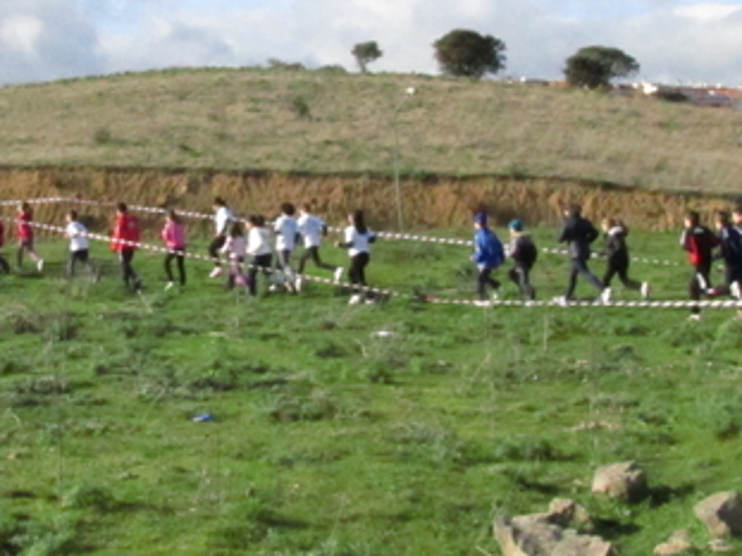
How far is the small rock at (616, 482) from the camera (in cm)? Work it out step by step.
Endpoints: (590, 484), (648, 484)
Physical size ≈ 38.6 cm
Size in pixels = 648 − 590 = 58 px
Focal length ≈ 1480 px
Distance from the camera = focal length × physical size ÷ size in pixels = 1480 × 38.6 ÷ 58 = 985.0 cm
